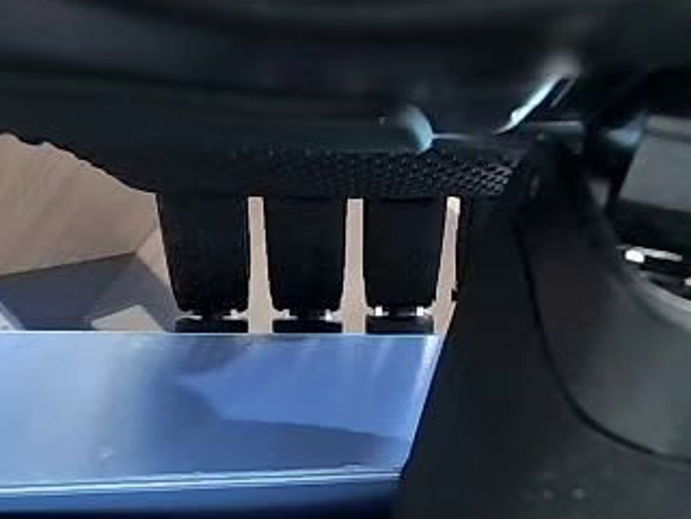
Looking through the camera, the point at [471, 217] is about 111 mm away.
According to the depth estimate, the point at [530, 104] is 64 mm from the camera.
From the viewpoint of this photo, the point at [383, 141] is 72 mm away.
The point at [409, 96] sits 63 mm from the camera.
